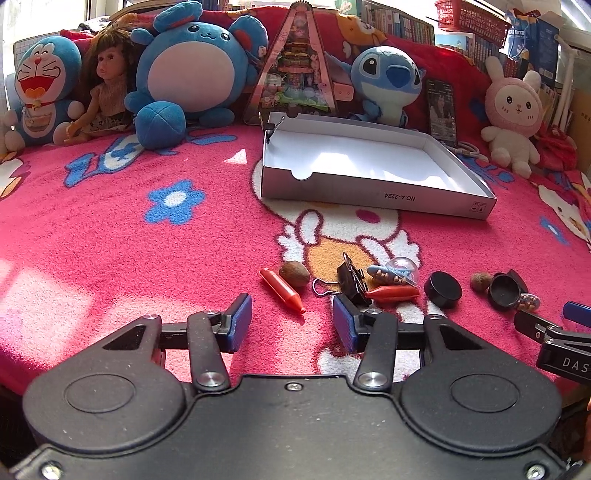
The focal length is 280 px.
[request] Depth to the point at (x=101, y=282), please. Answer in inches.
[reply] About 6.7 inches
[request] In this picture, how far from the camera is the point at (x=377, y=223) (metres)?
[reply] About 0.267 metres
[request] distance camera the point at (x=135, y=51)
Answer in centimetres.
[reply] About 34.9 centimetres
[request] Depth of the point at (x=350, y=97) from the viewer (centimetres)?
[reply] About 48.0 centimetres
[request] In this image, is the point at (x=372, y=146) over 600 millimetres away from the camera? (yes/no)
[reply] No
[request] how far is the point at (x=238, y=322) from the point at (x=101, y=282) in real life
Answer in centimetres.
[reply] About 13.6 centimetres
